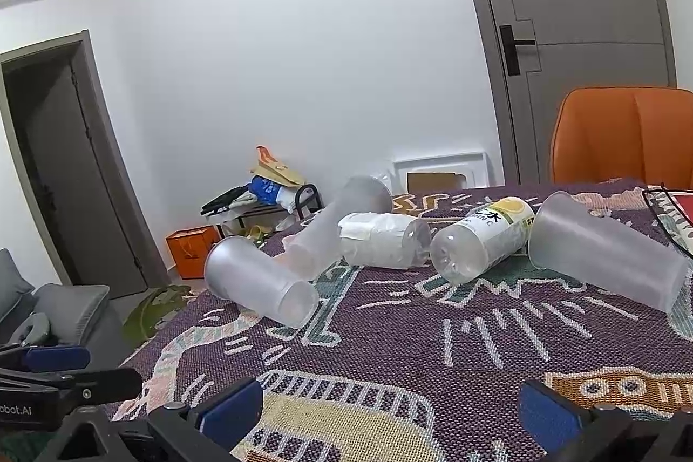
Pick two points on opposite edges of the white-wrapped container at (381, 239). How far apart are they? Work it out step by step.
Physical span ≈ 6.3 cm
Opposite edges: (384, 267), (385, 213)
Span in the image = sqrt((385 - 384)^2 + (267 - 213)^2) = 54 px
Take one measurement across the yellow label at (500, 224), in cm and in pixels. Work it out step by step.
Physical span ≈ 6.0 cm
Opposite edges: (486, 204), (517, 249)
Span in the image = sqrt((517 - 486)^2 + (249 - 204)^2) = 55 px
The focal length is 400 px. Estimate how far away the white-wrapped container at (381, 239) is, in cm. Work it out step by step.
Distance from the camera = focal length * physical span / span in the image = 400 * 6.3 / 54 = 46.7 cm
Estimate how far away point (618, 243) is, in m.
0.31
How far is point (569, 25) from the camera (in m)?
1.26
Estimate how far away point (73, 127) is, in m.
2.03
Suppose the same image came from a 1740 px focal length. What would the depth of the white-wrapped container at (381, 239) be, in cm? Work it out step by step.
Distance from the camera = focal length * physical span / span in the image = 1740 * 6.3 / 54 = 203.0 cm
